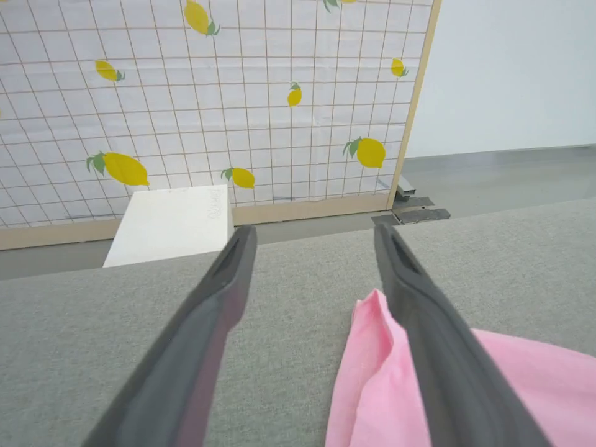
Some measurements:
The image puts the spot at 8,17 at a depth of forty-six centimetres.
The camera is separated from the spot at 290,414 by seventeen centimetres.
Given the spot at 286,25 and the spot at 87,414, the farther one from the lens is the spot at 286,25.
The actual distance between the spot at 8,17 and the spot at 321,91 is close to fifty-six centimetres.
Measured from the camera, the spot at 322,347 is twenty centimetres away.
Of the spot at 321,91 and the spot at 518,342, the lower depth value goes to the spot at 518,342.
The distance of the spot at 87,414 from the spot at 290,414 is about eleven centimetres.
